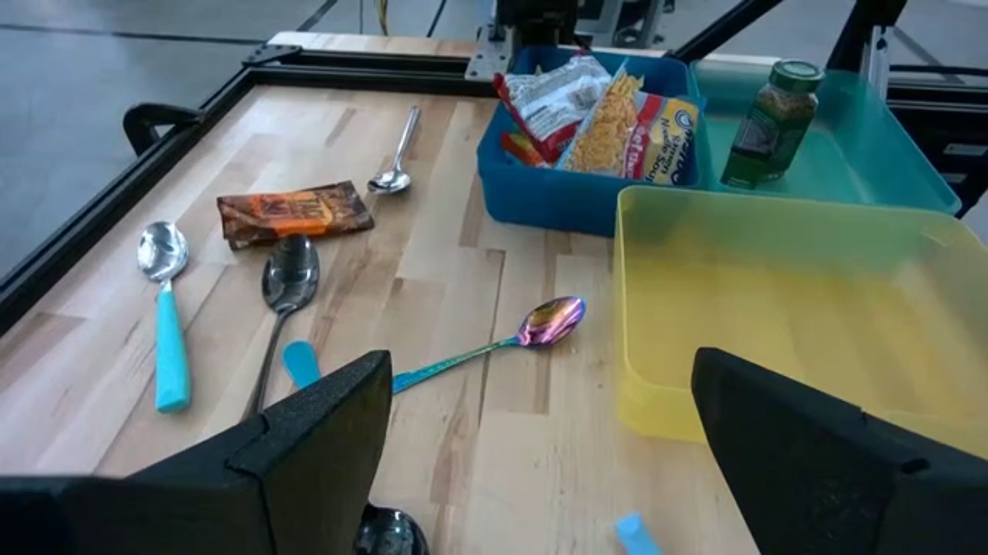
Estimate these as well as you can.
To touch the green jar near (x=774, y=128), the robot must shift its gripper 0.23 metres to the right, 0.03 metres up and 0.37 metres forward.
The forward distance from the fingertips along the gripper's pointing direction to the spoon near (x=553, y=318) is 0.24 metres.
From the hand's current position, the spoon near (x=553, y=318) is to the right.
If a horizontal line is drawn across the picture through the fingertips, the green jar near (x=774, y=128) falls above it.
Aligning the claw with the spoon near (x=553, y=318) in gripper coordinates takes 0.03 metres to the right and 0.09 metres down.
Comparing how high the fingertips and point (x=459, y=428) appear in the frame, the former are higher.
